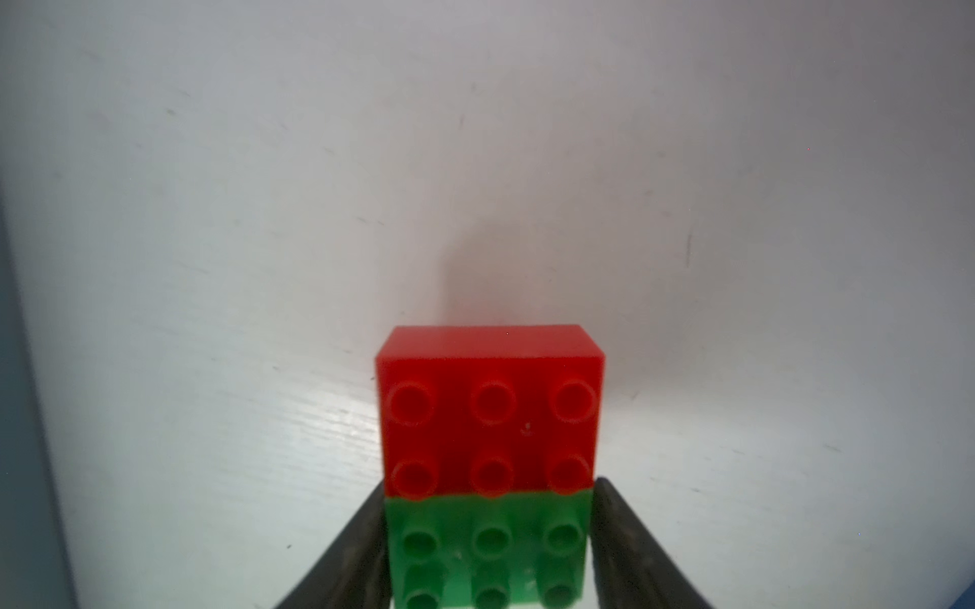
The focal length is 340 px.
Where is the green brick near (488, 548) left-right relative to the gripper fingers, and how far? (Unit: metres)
0.001 left
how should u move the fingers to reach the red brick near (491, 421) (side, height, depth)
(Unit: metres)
0.000 left, then 0.039 up, then 0.013 back
